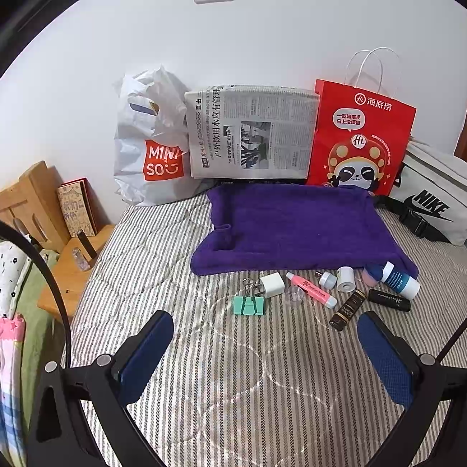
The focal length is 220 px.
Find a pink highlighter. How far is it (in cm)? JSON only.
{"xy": [311, 289], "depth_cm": 32.0}
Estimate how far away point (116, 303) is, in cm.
29.0
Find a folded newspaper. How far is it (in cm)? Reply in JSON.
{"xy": [252, 133], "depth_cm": 41.1}
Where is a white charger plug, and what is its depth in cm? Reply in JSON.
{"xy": [272, 285], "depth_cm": 30.9}
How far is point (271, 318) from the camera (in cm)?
29.8
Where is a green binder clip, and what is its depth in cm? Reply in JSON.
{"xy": [249, 304], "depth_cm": 29.7}
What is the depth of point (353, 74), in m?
0.37
